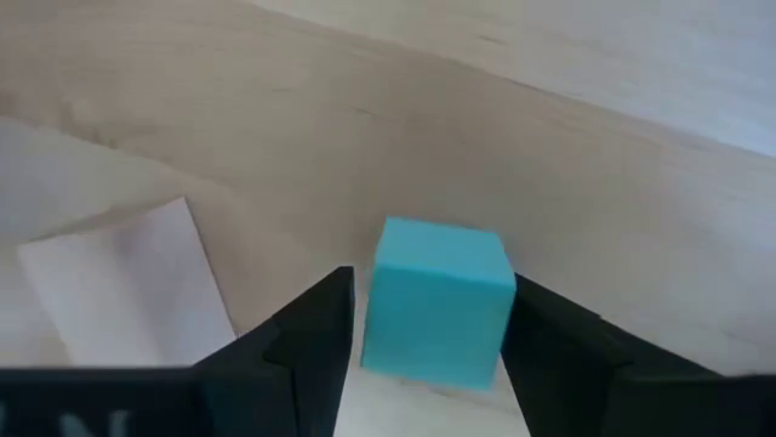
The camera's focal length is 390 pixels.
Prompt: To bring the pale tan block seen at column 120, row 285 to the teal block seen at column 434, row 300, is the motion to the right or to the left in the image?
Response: right

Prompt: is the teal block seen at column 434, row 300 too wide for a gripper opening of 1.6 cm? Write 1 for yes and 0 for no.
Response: 1

